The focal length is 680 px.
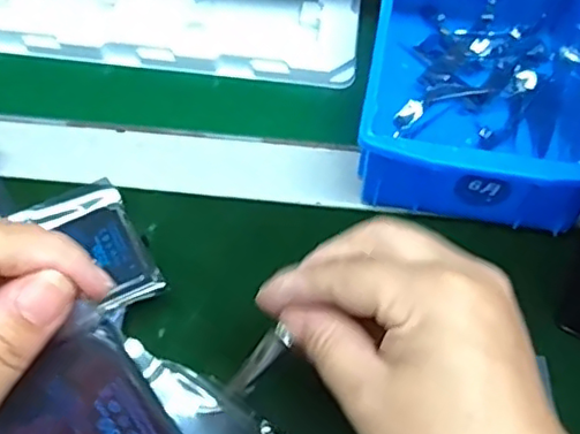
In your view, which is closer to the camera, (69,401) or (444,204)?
(69,401)

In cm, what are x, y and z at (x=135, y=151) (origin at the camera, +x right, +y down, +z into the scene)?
(-9.3, -4.0, 41.6)

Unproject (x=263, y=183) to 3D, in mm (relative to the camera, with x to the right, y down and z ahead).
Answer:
(-16, -20, 408)

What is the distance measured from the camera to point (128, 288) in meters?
0.338

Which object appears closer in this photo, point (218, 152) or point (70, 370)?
point (70, 370)

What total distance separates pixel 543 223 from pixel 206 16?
0.860 ft

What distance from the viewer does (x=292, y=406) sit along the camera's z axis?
1.054 ft

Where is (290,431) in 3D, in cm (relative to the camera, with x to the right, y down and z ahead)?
(0.0, 9.9, 31.8)

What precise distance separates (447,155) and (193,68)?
0.639 feet

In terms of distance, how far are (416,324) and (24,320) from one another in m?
0.112

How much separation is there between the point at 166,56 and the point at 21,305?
11.47 inches

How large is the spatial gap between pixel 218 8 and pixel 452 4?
16.5 centimetres

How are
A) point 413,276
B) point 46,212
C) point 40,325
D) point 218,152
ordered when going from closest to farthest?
point 40,325, point 413,276, point 46,212, point 218,152

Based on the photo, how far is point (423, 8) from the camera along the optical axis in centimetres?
48.1

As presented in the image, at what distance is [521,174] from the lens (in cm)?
33.8

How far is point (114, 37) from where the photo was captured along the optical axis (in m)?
0.458

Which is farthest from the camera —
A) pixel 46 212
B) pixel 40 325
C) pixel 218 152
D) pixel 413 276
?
pixel 218 152

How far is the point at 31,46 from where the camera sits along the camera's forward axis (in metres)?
0.456

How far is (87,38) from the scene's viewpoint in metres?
0.458

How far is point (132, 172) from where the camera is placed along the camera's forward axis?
0.404 meters

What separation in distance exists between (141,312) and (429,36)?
270 millimetres

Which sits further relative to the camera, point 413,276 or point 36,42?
point 36,42

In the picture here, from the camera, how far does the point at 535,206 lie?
0.363 m
